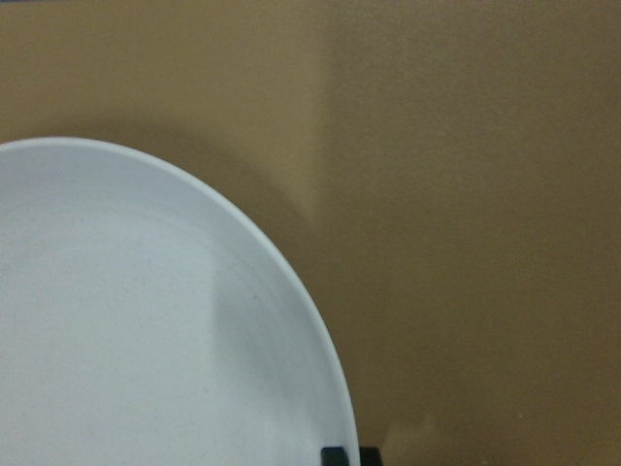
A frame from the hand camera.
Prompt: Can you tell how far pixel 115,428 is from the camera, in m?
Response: 0.182 meters

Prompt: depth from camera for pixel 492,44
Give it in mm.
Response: 164 millimeters

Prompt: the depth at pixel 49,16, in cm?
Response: 19.5 centimeters

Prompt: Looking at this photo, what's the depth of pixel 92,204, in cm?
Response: 17.3 centimeters

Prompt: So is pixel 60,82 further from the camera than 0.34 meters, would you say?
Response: Nope

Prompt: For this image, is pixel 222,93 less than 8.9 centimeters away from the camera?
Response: Nope

